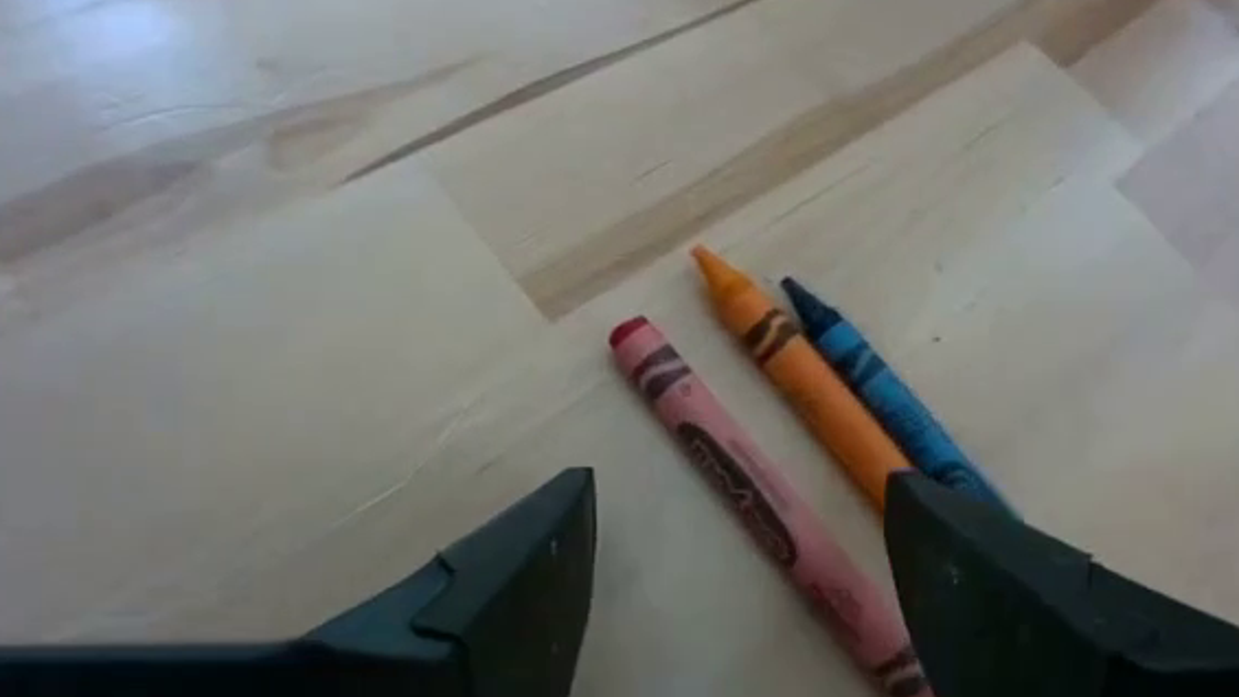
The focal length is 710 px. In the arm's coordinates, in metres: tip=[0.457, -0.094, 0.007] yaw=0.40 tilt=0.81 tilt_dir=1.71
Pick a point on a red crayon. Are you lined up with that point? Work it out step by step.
Red crayon: pixel (773, 511)
Spot straight below the gripper: (727, 513)
Offset right in the image ≈ 0.008 m
Offset up in the image ≈ 0.000 m
Image right, in the arm's axes = (cos(yaw), sin(yaw)) = (cos(0.40), sin(0.40)) = (0.921, 0.389)
Image up, in the arm's axes = (-sin(yaw), cos(yaw)) = (-0.389, 0.921)
Move = offset right · image right + offset up · image up = 0.008 · (0.921, 0.389) + 0.000 · (-0.389, 0.921) = (0.007, 0.003) m
New position = tip + move = (0.457, -0.094) + (0.007, 0.003) = (0.464, -0.091) m
Distance to move = √(0.007² + 0.003²) = 0.008 m
Lined up (within 0.02 m)? 0.008 < 0.02, so yes
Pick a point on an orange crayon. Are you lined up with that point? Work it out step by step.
Orange crayon: pixel (845, 428)
Spot straight below the gripper: (727, 513)
Offset right in the image ≈ 0.021 m
Offset up in the image ≈ 0.015 m
Image right, in the arm's axes = (cos(yaw), sin(yaw)) = (cos(0.40), sin(0.40)) = (0.921, 0.389)
Image up, in the arm's axes = (-sin(yaw), cos(yaw)) = (-0.389, 0.921)
Move = offset right · image right + offset up · image up = 0.021 · (0.921, 0.389) + 0.015 · (-0.389, 0.921) = (0.014, 0.022) m
New position = tip + move = (0.457, -0.094) + (0.014, 0.022) = (0.471, -0.072) m
Distance to move = √(0.014² + 0.022²) = 0.026 m
Lined up (within 0.02 m)? 0.026 ≥ 0.02, so no
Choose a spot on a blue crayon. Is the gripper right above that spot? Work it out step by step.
Blue crayon: pixel (884, 393)
Spot straight below the gripper: (727, 513)
Offset right in the image ≈ 0.028 m
Offset up in the image ≈ 0.023 m
Image right, in the arm's axes = (cos(yaw), sin(yaw)) = (cos(0.40), sin(0.40)) = (0.921, 0.389)
Image up, in the arm's axes = (-sin(yaw), cos(yaw)) = (-0.389, 0.921)
Move = offset right · image right + offset up · image up = 0.028 · (0.921, 0.389) + 0.023 · (-0.389, 0.921) = (0.017, 0.032) m
New position = tip + move = (0.457, -0.094) + (0.017, 0.032) = (0.474, -0.062) m
Distance to move = √(0.017² + 0.032²) = 0.036 m
Lined up (within 0.02 m)? 0.036 ≥ 0.02, so no
